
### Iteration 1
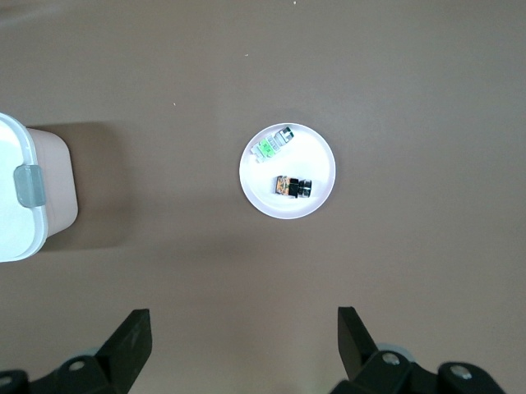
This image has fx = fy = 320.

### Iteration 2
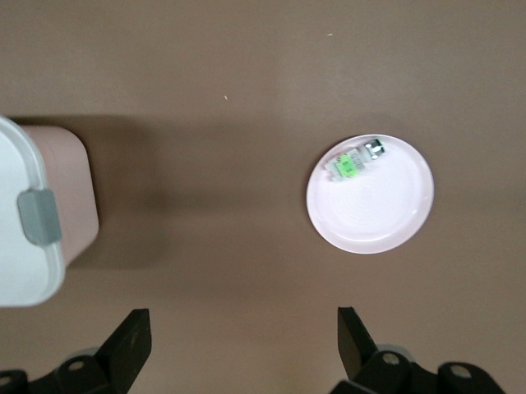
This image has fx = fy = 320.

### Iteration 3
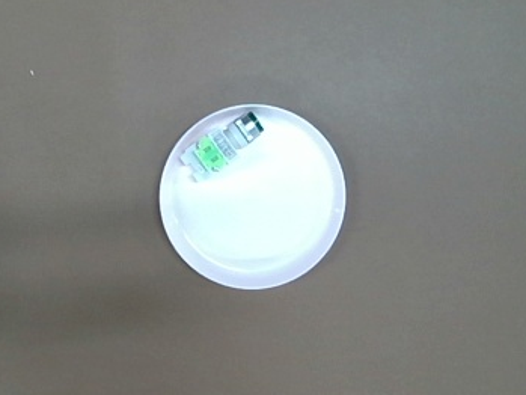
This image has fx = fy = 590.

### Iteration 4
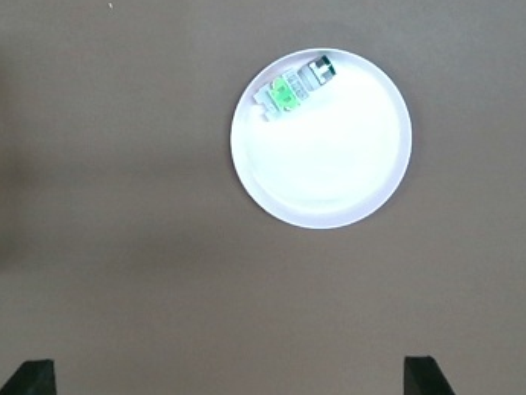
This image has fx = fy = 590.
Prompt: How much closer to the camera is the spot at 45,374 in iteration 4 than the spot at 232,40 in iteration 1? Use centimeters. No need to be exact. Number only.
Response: 44

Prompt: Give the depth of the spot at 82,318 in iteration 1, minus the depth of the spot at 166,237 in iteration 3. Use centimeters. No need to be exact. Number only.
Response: 9

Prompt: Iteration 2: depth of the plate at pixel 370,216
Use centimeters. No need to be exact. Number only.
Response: 49

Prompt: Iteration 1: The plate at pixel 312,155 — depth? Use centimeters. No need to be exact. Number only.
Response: 62

